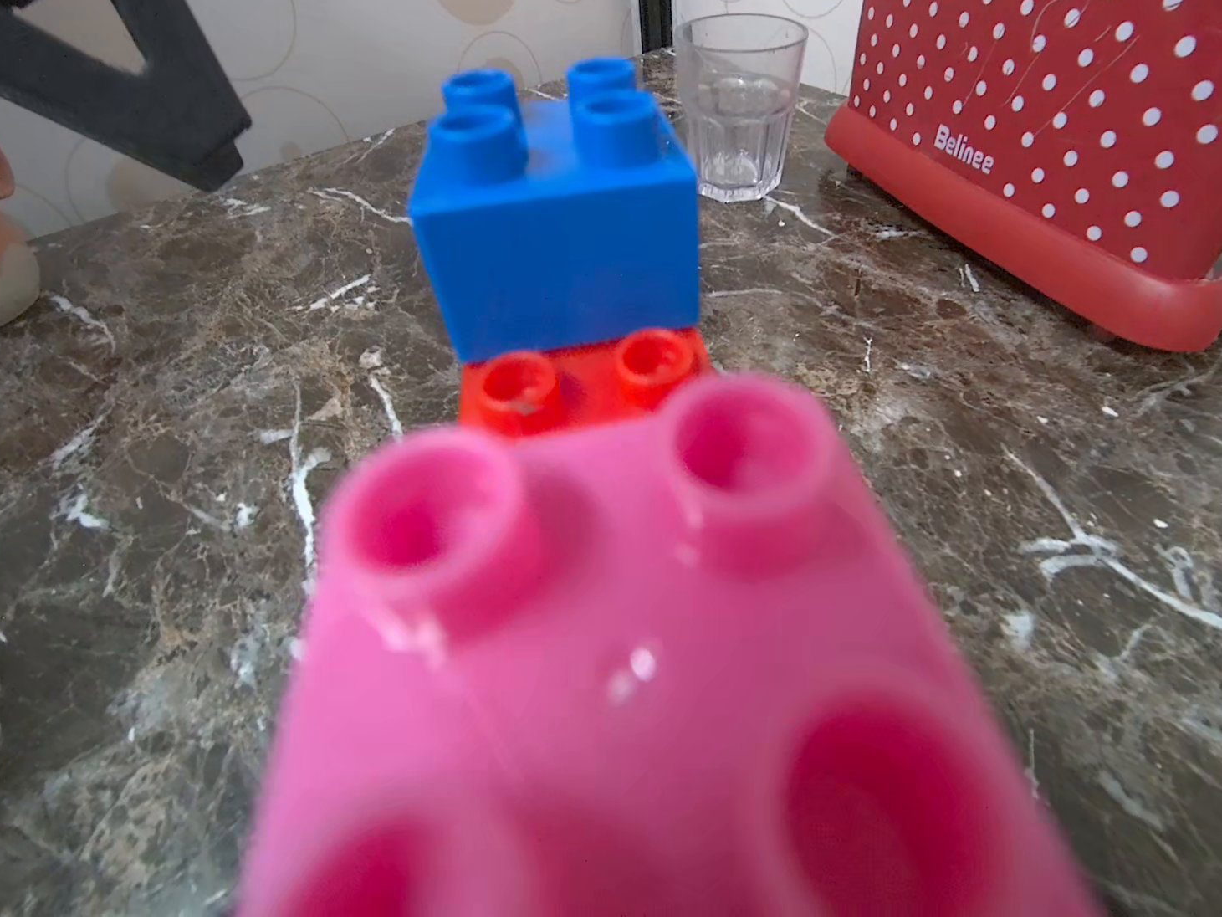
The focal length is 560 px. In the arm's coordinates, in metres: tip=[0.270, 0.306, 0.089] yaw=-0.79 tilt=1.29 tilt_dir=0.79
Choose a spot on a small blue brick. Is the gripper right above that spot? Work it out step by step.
Small blue brick: pixel (559, 233)
Going straight down, the gripper lands at: (686, 854)
Error right in the image ~ -0.011 m
Error up in the image ~ 0.023 m
Image right, in the arm's axes = (cos(yaw), sin(yaw)) = (cos(-0.79), sin(-0.79)) = (0.704, -0.710)
Image up, in the arm's axes = (-sin(yaw), cos(yaw)) = (0.710, 0.704)
Move = error right * image right + error up * image up = -0.011 * (0.704, -0.710) + 0.023 * (0.710, 0.704) = (0.009, 0.024) m
Goal = tip + move = (0.270, 0.306) + (0.009, 0.024) = (0.279, 0.330) m
Length of the move = sqrt(0.009**2 + 0.024**2) = 0.026 m
Lined up (within 0.02 m)? 0.026 >= 0.02, so no
